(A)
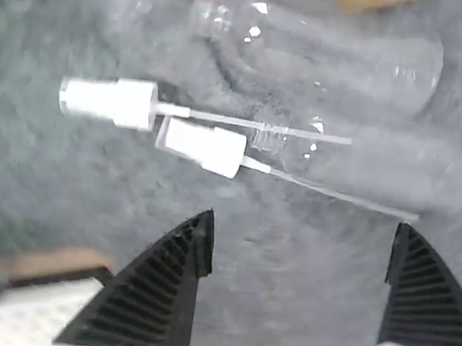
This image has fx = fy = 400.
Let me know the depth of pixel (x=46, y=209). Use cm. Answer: 22.4 cm
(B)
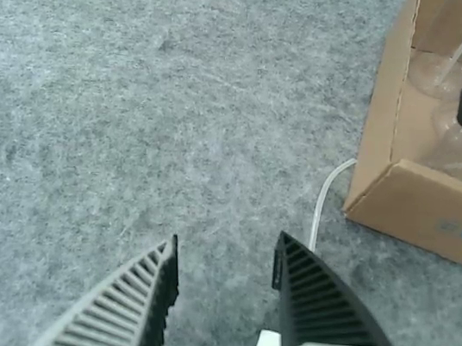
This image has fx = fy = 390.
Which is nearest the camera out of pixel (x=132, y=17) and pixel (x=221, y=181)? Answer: pixel (x=221, y=181)
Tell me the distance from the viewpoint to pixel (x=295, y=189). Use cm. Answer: 19.3 cm
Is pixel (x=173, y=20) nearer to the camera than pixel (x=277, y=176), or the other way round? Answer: pixel (x=277, y=176)
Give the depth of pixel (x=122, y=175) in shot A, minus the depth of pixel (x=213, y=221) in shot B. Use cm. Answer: 4.0 cm
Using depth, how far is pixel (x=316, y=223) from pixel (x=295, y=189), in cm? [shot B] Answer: 2.0 cm
